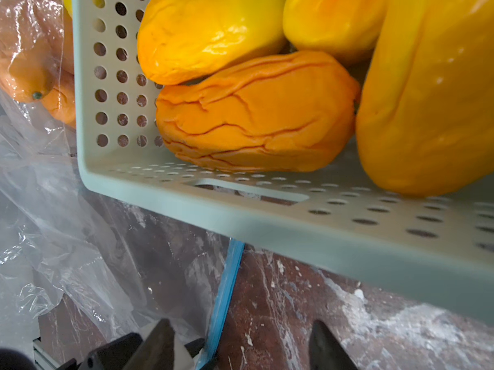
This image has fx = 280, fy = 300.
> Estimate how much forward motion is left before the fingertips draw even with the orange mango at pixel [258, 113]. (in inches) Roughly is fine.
2 in.
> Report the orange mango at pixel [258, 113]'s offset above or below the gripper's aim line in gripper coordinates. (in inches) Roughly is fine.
2 in up.
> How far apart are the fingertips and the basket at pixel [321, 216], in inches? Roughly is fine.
2 in.
